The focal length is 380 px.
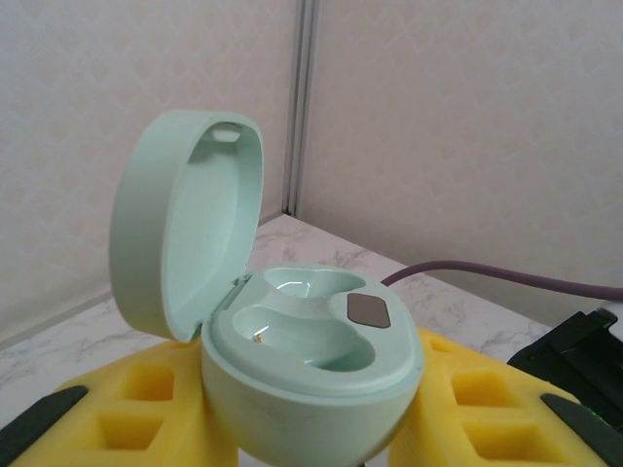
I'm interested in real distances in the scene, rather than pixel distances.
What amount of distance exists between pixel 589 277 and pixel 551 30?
0.411 meters

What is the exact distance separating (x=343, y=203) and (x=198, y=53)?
1.474 ft

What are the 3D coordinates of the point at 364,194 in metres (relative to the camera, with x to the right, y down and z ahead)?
(0.124, -0.087, 0.857)

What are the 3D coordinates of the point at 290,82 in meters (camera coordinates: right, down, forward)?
(-0.041, -0.328, 0.824)

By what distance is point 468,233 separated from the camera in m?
0.748

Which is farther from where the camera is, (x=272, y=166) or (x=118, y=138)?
(x=272, y=166)

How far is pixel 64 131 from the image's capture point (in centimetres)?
48.8

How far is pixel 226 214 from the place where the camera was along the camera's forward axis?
9.7 centimetres

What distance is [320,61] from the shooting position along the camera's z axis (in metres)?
0.807

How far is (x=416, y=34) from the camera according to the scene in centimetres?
68.0

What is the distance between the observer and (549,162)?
62.8cm

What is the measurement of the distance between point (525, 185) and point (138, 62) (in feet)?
2.142

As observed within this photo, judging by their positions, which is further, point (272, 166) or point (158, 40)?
point (272, 166)

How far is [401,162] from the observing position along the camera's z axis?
2.562 feet

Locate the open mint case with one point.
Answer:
[311,336]

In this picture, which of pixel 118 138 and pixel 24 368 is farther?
pixel 118 138

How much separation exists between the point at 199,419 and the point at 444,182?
751mm

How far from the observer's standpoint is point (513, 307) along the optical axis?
0.743m
